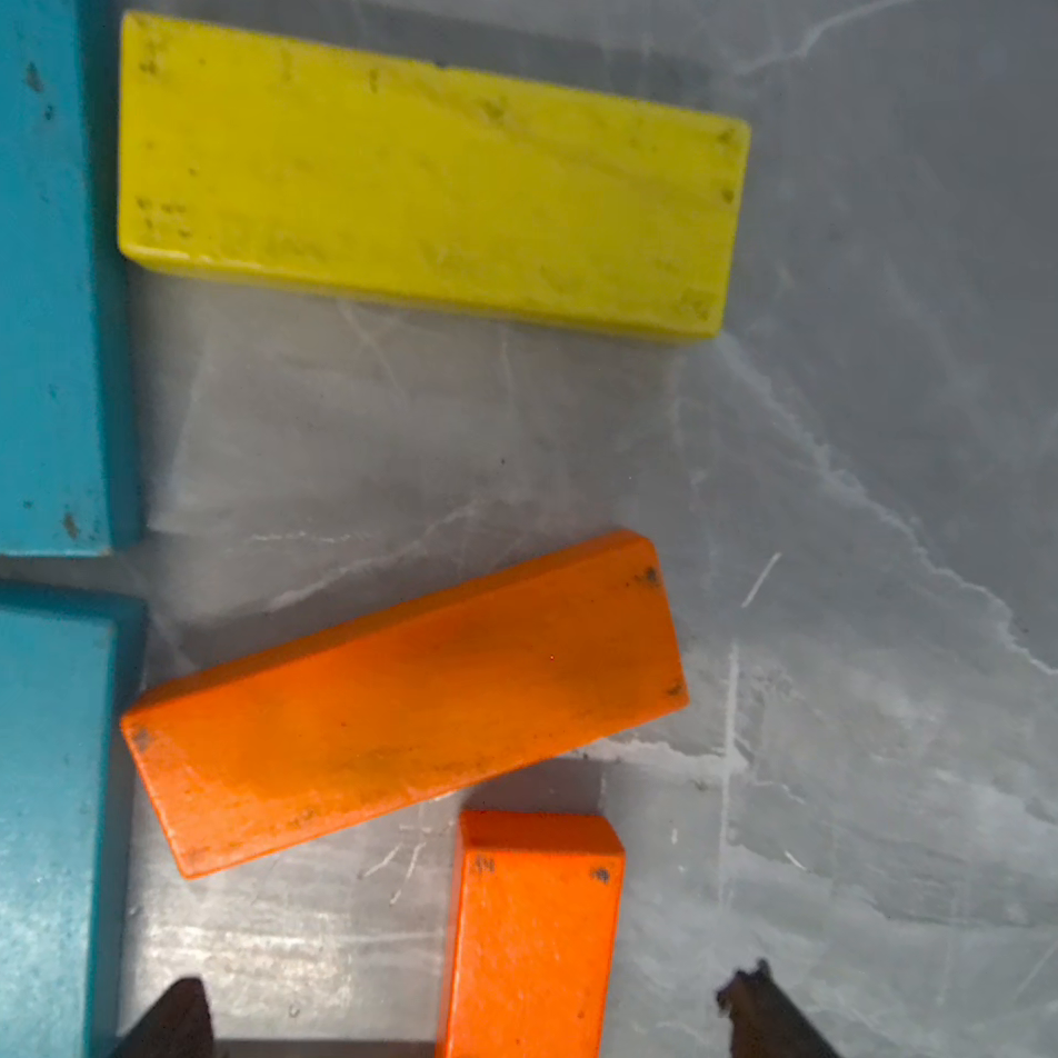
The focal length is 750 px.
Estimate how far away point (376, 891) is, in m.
0.146
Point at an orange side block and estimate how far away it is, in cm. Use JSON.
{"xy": [528, 1040], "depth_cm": 13.9}
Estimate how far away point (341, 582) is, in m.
0.133
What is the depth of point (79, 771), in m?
0.119
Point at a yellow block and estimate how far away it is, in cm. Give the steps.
Location: (422, 173)
Endpoints: (119, 137), (735, 234)
Size in the image = sqrt((735 - 119)^2 + (234 - 137)^2) = 624 px
True size: about 9.0 cm
Distance = focal length * true size / size in the image = 750 * 9.0 / 624 = 10.8 cm
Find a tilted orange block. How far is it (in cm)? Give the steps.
Location: (411, 705)
Endpoints: (147, 793), (671, 615)
Size in the image = sqrt((671 - 147)^2 + (793 - 615)^2) = 553 px
True size: about 9.0 cm
Distance = focal length * true size / size in the image = 750 * 9.0 / 553 = 12.2 cm
